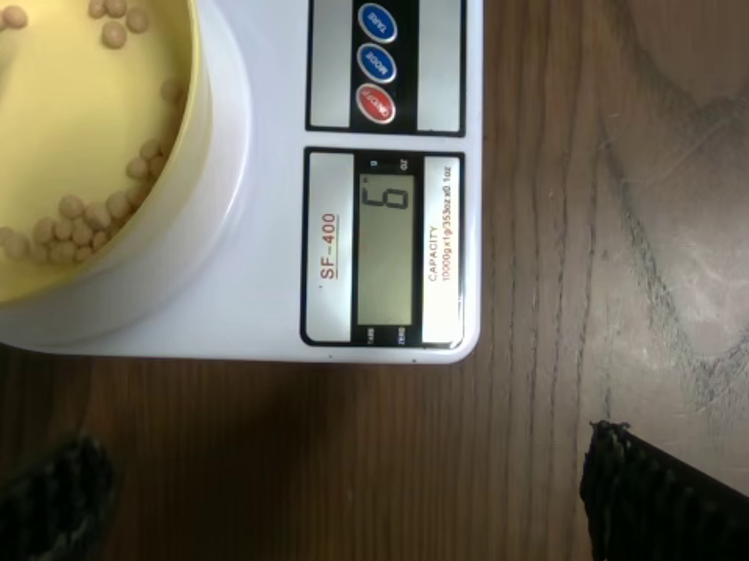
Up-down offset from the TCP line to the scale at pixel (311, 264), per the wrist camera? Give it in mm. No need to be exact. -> up by 1
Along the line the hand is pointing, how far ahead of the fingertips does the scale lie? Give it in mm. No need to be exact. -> 88
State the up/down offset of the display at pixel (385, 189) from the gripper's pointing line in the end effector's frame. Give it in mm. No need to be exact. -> up by 23
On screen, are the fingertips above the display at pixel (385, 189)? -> no
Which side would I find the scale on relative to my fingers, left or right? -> left
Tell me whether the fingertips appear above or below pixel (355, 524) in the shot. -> above
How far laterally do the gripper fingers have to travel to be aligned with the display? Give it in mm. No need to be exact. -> right by 13
